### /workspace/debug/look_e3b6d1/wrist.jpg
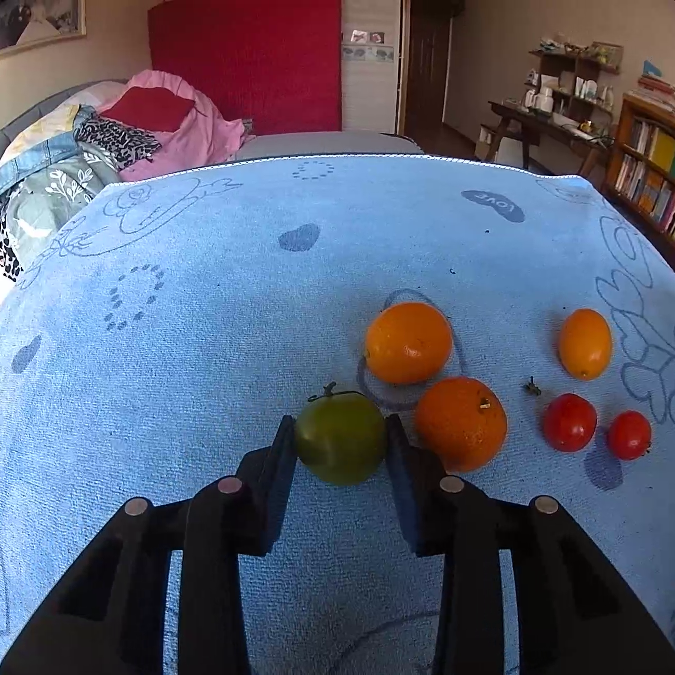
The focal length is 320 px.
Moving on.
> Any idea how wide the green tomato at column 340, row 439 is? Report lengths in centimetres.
3.4
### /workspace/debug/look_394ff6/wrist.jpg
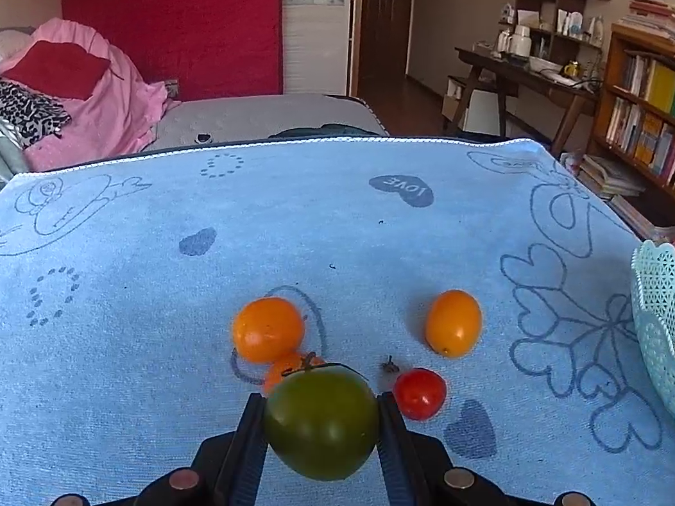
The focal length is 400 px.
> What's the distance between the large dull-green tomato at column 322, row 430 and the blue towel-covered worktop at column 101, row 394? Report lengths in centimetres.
16.5
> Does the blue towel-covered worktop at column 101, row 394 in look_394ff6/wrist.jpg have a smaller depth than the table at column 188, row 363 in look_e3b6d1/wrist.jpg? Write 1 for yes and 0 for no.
0
